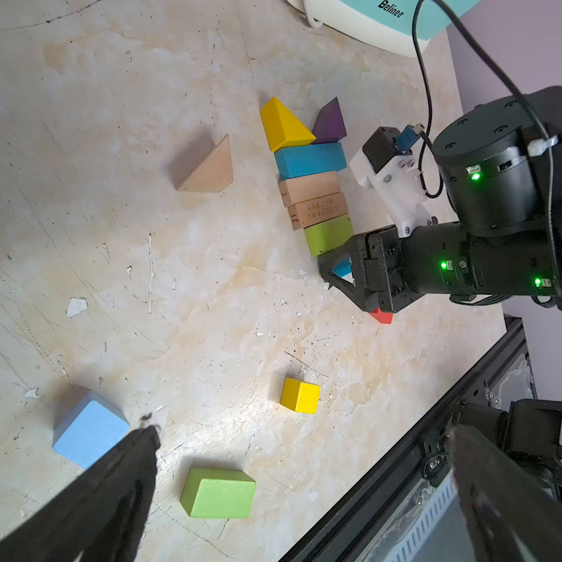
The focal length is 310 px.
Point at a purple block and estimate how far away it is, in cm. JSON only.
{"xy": [328, 131], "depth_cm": 34.3}
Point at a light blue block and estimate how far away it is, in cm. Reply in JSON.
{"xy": [93, 428], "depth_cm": 19.2}
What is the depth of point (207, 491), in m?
0.235
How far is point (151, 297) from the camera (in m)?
0.246
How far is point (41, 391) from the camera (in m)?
0.202
